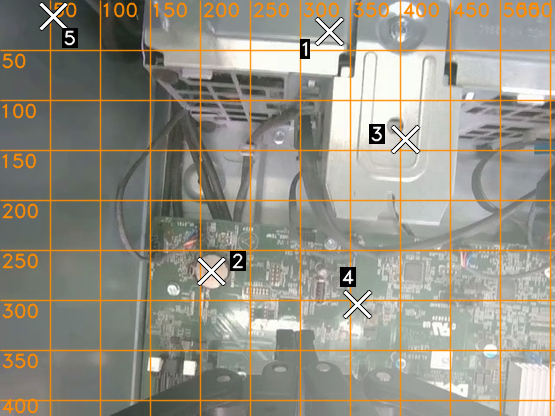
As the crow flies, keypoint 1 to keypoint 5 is 9.5 centimetres.
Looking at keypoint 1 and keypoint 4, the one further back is keypoint 4.
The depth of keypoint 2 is 20.5 centimetres.
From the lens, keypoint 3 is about 12.7 centimetres away.
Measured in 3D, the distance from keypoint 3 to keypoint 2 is 13.2 centimetres.
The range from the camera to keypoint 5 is 11.1 centimetres.
